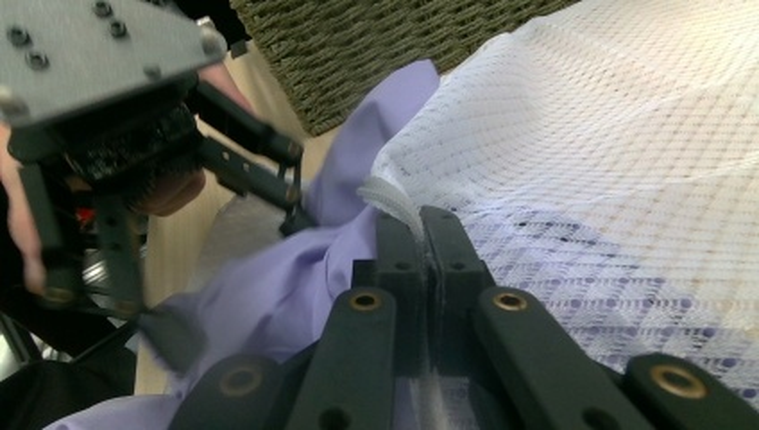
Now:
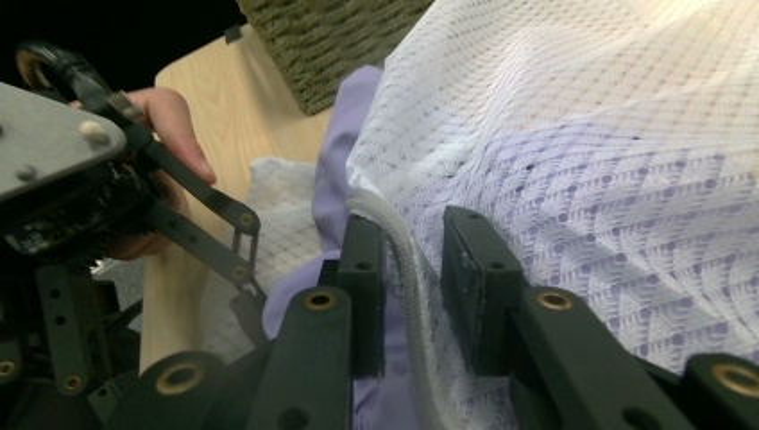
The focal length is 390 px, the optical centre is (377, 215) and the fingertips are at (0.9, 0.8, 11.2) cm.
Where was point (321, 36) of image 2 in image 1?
[327, 57]
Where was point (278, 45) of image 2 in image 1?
[283, 66]
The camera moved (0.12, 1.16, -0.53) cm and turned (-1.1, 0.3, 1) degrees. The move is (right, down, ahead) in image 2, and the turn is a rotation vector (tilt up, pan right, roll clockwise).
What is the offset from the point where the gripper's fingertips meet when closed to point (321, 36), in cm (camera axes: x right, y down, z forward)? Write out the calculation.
In image 1: (327, 57)
Lens distortion: small
Without the rotation = (327, 57) rotated by (1.1, -0.3, -1) degrees = (322, 49)
Shift in y = 49 - 36 = 13 px
Pixels from centre = 49 - 215 = -166 px
Depth = (focal length × move down - pixels from centre × move ahead) / shift = (390 × 1.16 - (-166) × (-0.53)) / 13 = (452.4 - 87.98) / 13 = 364.42 / 13 = 28.0 cm
Right of the camera = (x - centre x) × depth / focal length = (321 - 377) × 28.0 / 390 = -4.0 cm
Down from the camera = (y - centre y) × depth / focal length = (36 - 215) × 28.0 / 390 = -12.9 cm
Offset = (right, down, depth) - fingertips = (-4.0, -12.9, 28.0) - (0.9, 0.8, 11.2) = (-4.9, -13.7, 16.8) cm
Would the fingertips close on that exact spot? no
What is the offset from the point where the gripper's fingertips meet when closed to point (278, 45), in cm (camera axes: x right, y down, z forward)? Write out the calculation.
In image 1: (283, 66)
Lens distortion: small
Without the rotation = (283, 66) rotated by (1.1, -0.3, -1) degrees = (277, 59)
Shift in y = 59 - 45 = 14 px
Pixels from centre = 59 - 215 = -156 px
Depth = (focal length × move down - pixels from centre × move ahead) / shift = (390 × 1.16 - (-156) × (-0.53)) / 14 = (452.4 - 82.68) / 14 = 369.72 / 14 = 26.4 cm
Right of the camera = (x - centre x) × depth / focal length = (278 - 377) × 26.4 / 390 = -6.7 cm
Down from the camera = (y - centre y) × depth / focal length = (45 - 215) × 26.4 / 390 = -11.5 cm
Offset = (right, down, depth) - fingertips = (-6.7, -11.5, 26.4) - (0.9, 0.8, 11.2) = (-7.6, -12.3, 15.2) cm
Would the fingertips close on that exact spot? no
